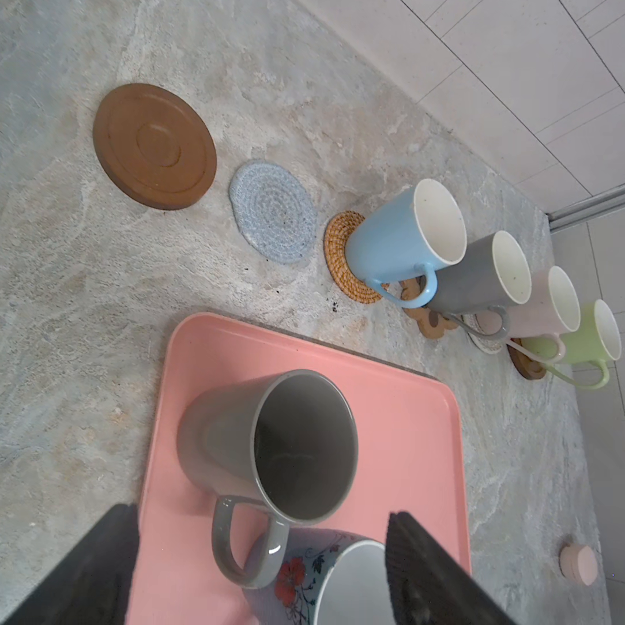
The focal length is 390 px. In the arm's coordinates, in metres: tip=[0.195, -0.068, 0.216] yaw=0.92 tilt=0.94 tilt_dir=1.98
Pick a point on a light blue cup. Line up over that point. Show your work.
Light blue cup: at (409, 239)
Where the gripper would land: (91, 463)
Gap right in the image: about 0.238 m
Gap up in the image: about 0.178 m
Image right, in the arm's axes = (cos(yaw), sin(yaw)) = (cos(0.92), sin(0.92)) = (0.606, 0.796)
Image up, in the arm's axes = (-sin(yaw), cos(yaw)) = (-0.796, 0.606)
Move = gap right * image right + gap up * image up = 0.238 * (0.606, 0.796) + 0.178 * (-0.796, 0.606) = (0.003, 0.297) m
Target = tip + move = (0.195, -0.068) + (0.003, 0.297) = (0.198, 0.229) m
Distance to move = sqrt(0.003^2 + 0.297^2) = 0.297 m
Lined up already (within 0.02 m)? 0.297 >= 0.02, so no
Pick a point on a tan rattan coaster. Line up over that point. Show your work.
Tan rattan coaster: at (340, 227)
Where the gripper would land: (91, 463)
Gap right in the image: about 0.240 m
Gap up in the image: about 0.228 m
Image right, in the arm's axes = (cos(yaw), sin(yaw)) = (cos(0.92), sin(0.92)) = (0.606, 0.796)
Image up, in the arm's axes = (-sin(yaw), cos(yaw)) = (-0.796, 0.606)
Move = gap right * image right + gap up * image up = 0.240 * (0.606, 0.796) + 0.228 * (-0.796, 0.606) = (-0.036, 0.329) m
Target = tip + move = (0.195, -0.068) + (-0.036, 0.329) = (0.159, 0.261) m
Distance to move = sqrt((-0.036)^2 + 0.329^2) = 0.331 m
Lined up already (within 0.02 m)? 0.331 >= 0.02, so no
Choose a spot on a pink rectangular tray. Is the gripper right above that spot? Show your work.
Pink rectangular tray: at (409, 477)
Where the gripper would land: (91, 463)
Gap right in the image: about 0.319 m
Gap up in the image: about -0.026 m
Image right, in the arm's axes = (cos(yaw), sin(yaw)) = (cos(0.92), sin(0.92)) = (0.606, 0.796)
Image up, in the arm's axes = (-sin(yaw), cos(yaw)) = (-0.796, 0.606)
Move = gap right * image right + gap up * image up = 0.319 * (0.606, 0.796) + (-0.026) * (-0.796, 0.606) = (0.214, 0.238) m
Target = tip + move = (0.195, -0.068) + (0.214, 0.238) = (0.409, 0.170) m
Distance to move = sqrt(0.214^2 + 0.238^2) = 0.320 m
Lined up (within 0.02 m)? 0.320 >= 0.02, so no
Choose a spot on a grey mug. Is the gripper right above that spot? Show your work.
Grey mug: at (486, 282)
Where the gripper would land: (91, 463)
Gap right in the image: about 0.373 m
Gap up in the image: about 0.164 m
Image right, in the arm's axes = (cos(yaw), sin(yaw)) = (cos(0.92), sin(0.92)) = (0.606, 0.796)
Image up, in the arm's axes = (-sin(yaw), cos(yaw)) = (-0.796, 0.606)
Move = gap right * image right + gap up * image up = 0.373 * (0.606, 0.796) + 0.164 * (-0.796, 0.606) = (0.095, 0.396) m
Target = tip + move = (0.195, -0.068) + (0.095, 0.396) = (0.290, 0.328) m
Distance to move = sqrt(0.095^2 + 0.396^2) = 0.407 m
Lined up (within 0.02 m)? 0.407 >= 0.02, so no
